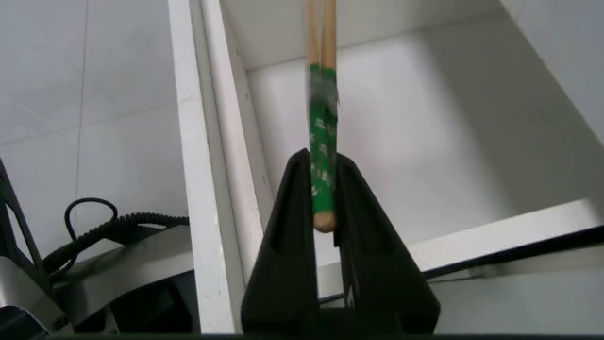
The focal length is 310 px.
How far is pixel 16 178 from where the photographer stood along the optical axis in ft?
2.818

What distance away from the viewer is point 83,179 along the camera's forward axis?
82.8 cm

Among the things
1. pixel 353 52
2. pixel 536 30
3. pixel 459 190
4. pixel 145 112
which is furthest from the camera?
pixel 145 112

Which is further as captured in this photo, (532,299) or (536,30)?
(532,299)

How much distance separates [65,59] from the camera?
0.987 meters

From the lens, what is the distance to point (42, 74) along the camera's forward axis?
38.48 inches

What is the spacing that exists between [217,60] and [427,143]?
25.1cm

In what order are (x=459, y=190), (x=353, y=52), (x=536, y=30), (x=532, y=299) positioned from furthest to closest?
1. (x=353, y=52)
2. (x=459, y=190)
3. (x=532, y=299)
4. (x=536, y=30)

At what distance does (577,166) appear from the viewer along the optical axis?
32.8 centimetres

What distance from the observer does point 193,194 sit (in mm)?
187

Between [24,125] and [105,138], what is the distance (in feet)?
0.943

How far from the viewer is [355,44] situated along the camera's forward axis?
1.385ft

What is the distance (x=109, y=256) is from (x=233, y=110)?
1.365 feet

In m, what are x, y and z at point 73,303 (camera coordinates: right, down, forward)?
(-0.348, 0.206, 0.474)

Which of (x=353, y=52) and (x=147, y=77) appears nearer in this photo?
(x=353, y=52)

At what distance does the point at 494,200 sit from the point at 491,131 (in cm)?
8.5

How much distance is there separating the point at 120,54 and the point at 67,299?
2.548 ft

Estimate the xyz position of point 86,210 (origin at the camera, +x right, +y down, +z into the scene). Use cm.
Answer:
(-55.1, 10.2, 79.7)

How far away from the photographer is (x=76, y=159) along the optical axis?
853 mm

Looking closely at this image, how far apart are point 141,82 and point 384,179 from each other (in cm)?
84.5

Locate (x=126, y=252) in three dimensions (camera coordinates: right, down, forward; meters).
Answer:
(-0.283, 0.135, 0.508)

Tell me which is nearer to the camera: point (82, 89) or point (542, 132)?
point (542, 132)

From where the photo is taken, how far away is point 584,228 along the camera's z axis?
185mm
